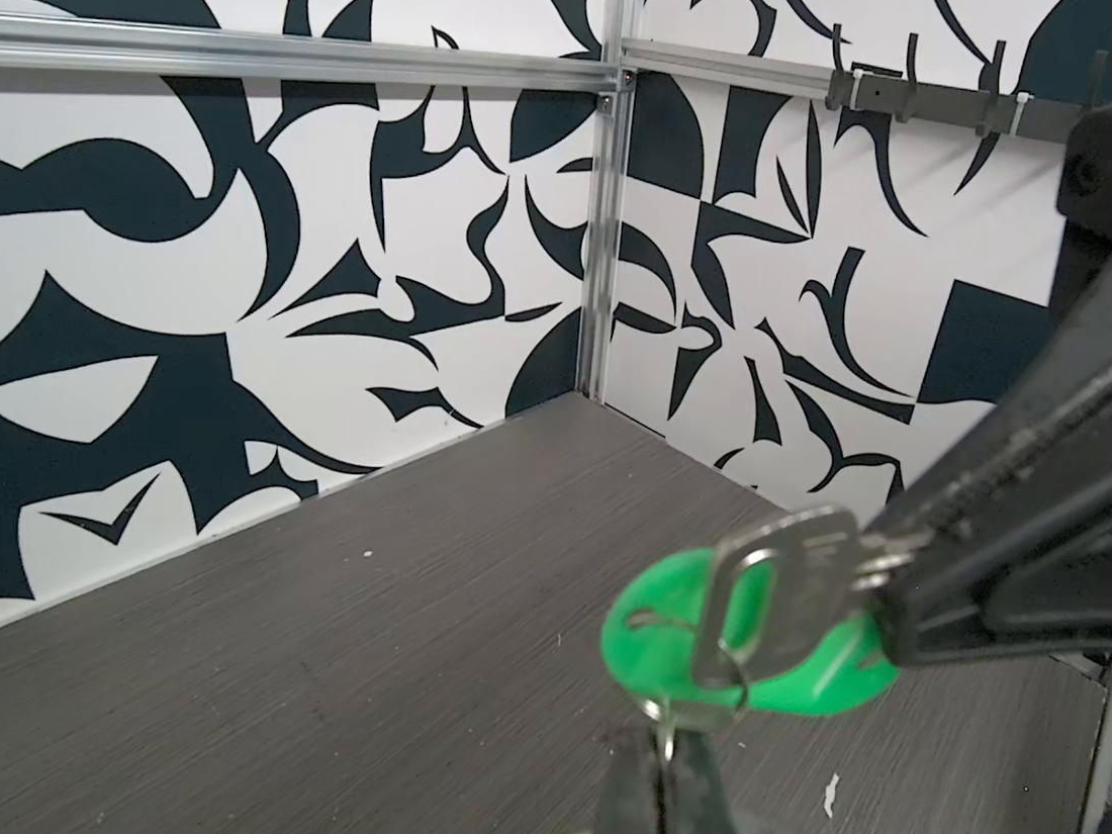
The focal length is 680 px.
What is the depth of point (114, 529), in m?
0.61
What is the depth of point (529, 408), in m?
0.99
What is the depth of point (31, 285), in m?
0.51
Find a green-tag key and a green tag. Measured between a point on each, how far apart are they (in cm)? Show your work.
Green-tag key: pixel (744, 623), depth: about 8.2 cm
Green tag: pixel (845, 673), depth: about 9.6 cm
Difference in the image plane: about 2.0 cm
Depth difference = 9.6 - 8.2 = 1.4 cm
Total distance = sqrt(difference in the image plane^2 + depth difference^2) = sqrt(2.0^2 + 1.4^2) = 2.4 cm
